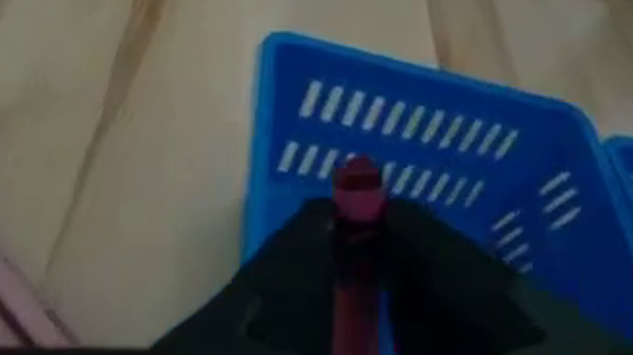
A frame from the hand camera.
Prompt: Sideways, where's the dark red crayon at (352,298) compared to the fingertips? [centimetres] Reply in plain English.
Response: It comes to 0.3cm left.

